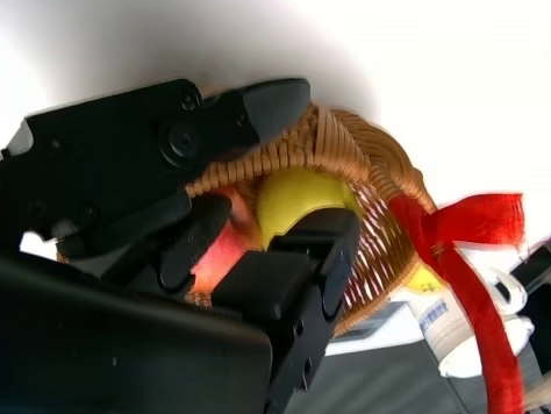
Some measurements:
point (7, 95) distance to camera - 209 mm
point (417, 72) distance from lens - 287 mm
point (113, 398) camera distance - 61 mm
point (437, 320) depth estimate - 415 mm
